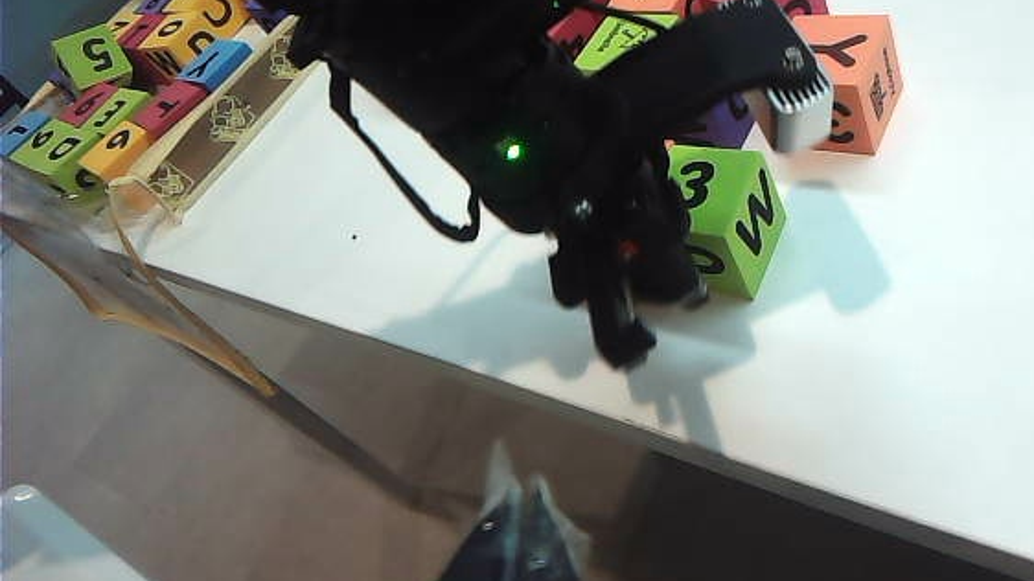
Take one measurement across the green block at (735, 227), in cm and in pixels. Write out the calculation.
Actual size: about 7.3 cm
Edges: (716, 149), (753, 297)
Size in pixels = sqrt((753 - 716)^2 + (297 - 149)^2) = 153 px
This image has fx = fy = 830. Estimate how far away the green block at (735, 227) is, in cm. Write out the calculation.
Distance from the camera = focal length * actual size / size in pixels = 830 * 7.3 / 153 = 39.6 cm
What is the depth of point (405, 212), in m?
0.553
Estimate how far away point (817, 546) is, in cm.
101.2
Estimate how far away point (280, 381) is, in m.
1.555
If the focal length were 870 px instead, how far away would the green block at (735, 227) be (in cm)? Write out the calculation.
Distance from the camera = focal length * actual size / size in pixels = 870 * 7.3 / 153 = 41.5 cm
